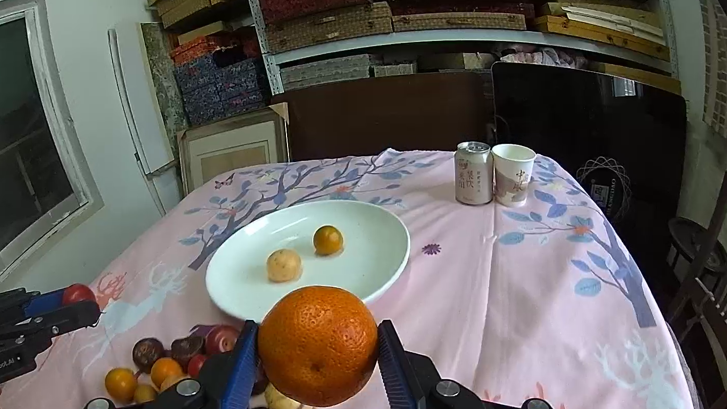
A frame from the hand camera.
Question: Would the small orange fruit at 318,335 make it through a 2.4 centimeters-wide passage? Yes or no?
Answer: No.

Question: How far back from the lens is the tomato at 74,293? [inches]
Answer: 7.1 inches.

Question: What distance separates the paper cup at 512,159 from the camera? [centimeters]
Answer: 37.8 centimeters.

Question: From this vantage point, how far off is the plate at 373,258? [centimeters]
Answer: 38.7 centimeters.

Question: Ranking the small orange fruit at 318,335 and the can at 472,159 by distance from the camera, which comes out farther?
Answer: The can.

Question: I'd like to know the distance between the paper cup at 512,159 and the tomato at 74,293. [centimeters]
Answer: 52.4 centimeters.

